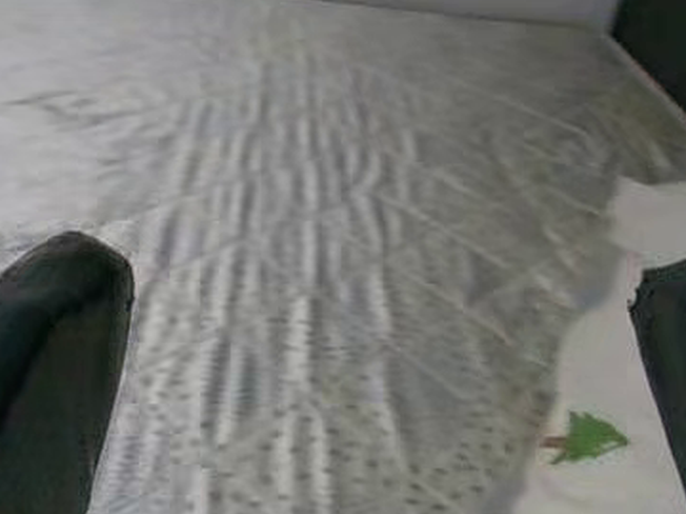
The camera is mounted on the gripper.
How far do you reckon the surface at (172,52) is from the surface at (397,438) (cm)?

71.1

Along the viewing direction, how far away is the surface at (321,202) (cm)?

81.1

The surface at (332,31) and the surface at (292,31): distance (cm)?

6.6

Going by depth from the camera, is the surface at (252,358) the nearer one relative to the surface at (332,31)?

yes

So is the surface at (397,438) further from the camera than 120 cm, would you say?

no

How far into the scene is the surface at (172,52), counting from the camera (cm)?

107.2

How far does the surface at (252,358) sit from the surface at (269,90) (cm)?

50.2

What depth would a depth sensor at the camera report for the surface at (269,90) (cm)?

101.4

